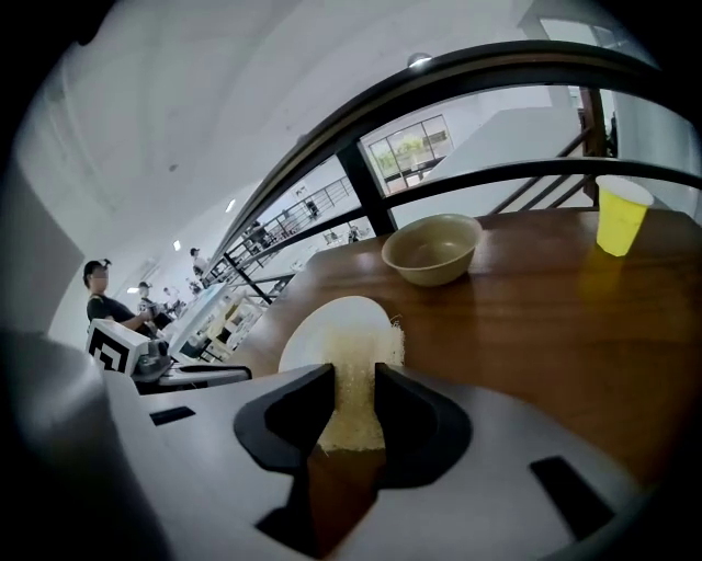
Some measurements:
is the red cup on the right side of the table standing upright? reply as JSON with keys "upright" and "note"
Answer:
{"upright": true, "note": "the cup is yellow, not red"}
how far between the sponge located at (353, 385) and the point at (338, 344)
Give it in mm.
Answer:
31
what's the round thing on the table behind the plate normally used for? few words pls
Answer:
holding food or soup
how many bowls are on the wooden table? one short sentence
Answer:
There is one bowl on the table.
